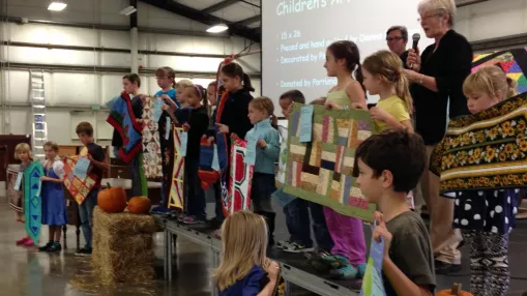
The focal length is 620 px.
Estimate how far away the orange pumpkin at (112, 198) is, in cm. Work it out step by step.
Opposite edges: (96, 200), (127, 200)
Actual size ≈ 31.0 cm
Size in pixels = 127 - 96 = 31 px
Distance from the camera = focal length * actual size / size in pixels = 620 * 31.0 / 31 = 620.0 cm
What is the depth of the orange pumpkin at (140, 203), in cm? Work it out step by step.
Opposite edges: (126, 205), (151, 205)
Actual size ≈ 25.1 cm
Size in pixels = 151 - 126 = 25 px
Distance from the camera = focal length * actual size / size in pixels = 620 * 25.1 / 25 = 622.5 cm
